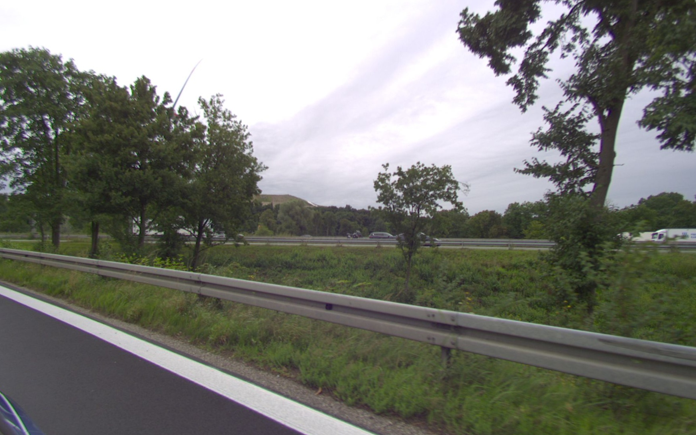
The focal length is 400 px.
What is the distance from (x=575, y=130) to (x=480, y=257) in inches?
1081

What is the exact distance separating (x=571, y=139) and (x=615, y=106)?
1.03m

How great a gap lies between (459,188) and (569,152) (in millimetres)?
20366

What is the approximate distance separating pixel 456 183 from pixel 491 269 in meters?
8.29

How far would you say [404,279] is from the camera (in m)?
33.2

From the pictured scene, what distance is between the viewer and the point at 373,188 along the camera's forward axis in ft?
101

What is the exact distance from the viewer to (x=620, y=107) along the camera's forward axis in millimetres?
8663

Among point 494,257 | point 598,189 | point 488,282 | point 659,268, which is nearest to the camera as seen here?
point 659,268

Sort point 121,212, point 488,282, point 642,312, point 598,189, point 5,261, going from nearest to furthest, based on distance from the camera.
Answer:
point 598,189
point 5,261
point 121,212
point 642,312
point 488,282

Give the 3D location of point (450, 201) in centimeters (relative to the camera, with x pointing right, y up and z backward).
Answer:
(729, 113, -2880)

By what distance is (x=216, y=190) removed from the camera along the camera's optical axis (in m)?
20.6

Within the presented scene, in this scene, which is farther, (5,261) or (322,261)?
(322,261)

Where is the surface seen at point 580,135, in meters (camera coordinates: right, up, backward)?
(5.20, 1.79, -9.15)

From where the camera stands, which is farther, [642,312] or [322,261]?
[322,261]

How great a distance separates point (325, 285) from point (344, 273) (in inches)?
80.2

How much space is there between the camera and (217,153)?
2272cm

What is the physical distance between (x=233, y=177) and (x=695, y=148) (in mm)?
19765

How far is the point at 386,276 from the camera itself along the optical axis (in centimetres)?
3316

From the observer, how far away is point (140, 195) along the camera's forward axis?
15.7 m

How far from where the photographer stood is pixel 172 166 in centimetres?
1664

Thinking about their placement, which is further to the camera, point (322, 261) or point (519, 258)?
point (322, 261)

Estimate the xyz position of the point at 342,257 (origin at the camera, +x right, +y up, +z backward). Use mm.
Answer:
(-563, -3712, -38169)

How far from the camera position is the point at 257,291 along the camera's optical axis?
108 feet
